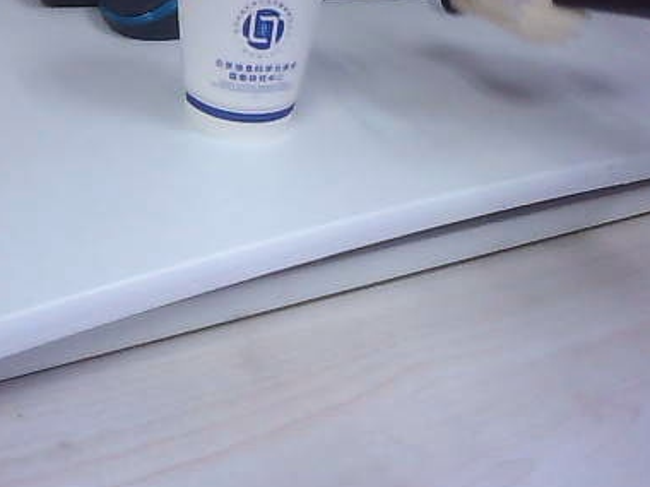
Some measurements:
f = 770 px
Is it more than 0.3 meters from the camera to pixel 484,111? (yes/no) Yes.
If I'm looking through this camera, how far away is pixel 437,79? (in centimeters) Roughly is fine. 43 centimeters or so.
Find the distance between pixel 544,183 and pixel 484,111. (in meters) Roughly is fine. It's about 0.06 meters.
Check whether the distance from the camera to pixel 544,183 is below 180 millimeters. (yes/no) No.
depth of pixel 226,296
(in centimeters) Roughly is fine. That's 31 centimeters.
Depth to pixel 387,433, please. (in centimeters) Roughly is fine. Estimated at 29 centimeters.
